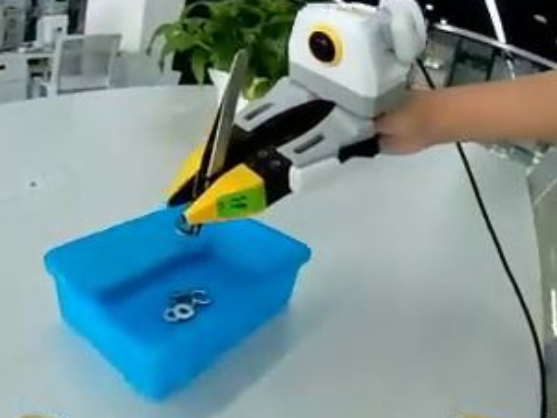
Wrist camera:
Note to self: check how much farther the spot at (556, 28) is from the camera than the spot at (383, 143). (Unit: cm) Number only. 357.0
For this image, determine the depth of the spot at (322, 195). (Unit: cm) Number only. 57.6
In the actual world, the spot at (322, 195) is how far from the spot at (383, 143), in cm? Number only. 28.2
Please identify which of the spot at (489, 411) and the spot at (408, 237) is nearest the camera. spot at (489, 411)
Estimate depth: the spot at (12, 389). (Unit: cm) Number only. 17.9
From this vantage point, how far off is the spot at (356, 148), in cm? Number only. 26.0
